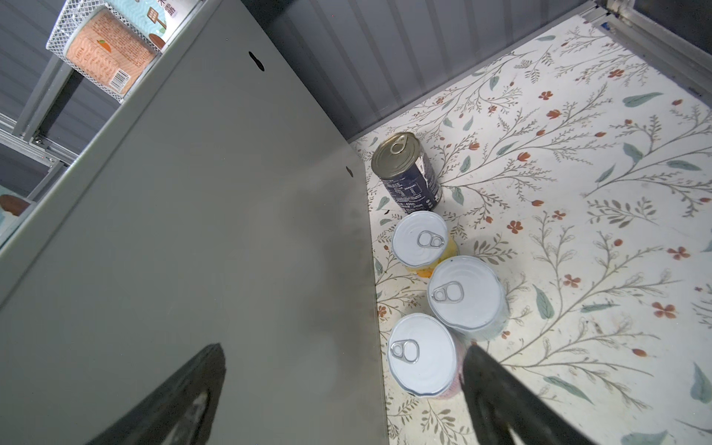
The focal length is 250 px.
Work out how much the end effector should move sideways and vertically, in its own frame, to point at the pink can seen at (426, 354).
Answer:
Right by 8.9 centimeters, down by 14.9 centimeters.
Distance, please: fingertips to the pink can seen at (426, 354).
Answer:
Approx. 20.4 centimeters.
